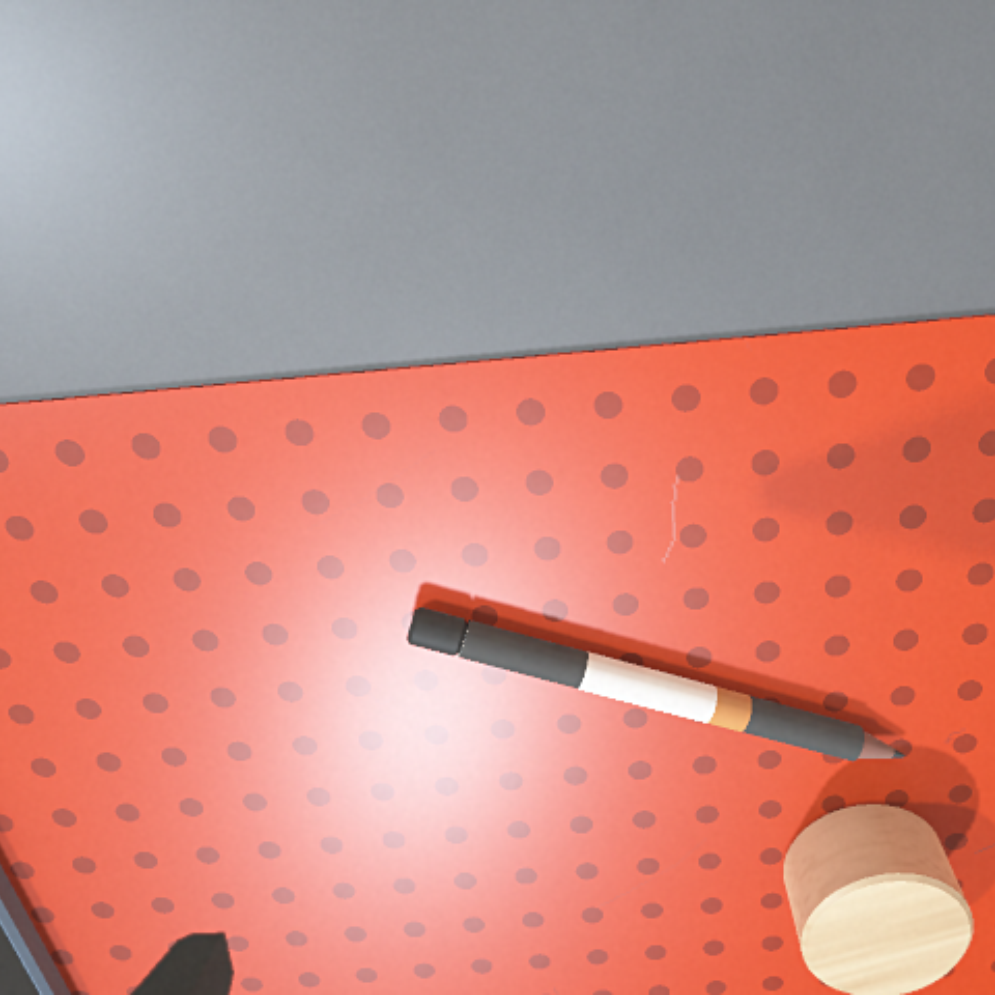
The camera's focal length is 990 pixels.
Is the cylinder found on the right side of the jaws from the camera's view?
a. No b. Yes
=> b. Yes
Project the fingertip-to-pen vector onto the approach axis: how long is it?
a. 46 mm b. 30 mm c. 71 mm d. 108 mm
=> d. 108 mm
I'd like the distance from the camera to the cylinder.
a. 126 mm b. 229 mm
=> b. 229 mm
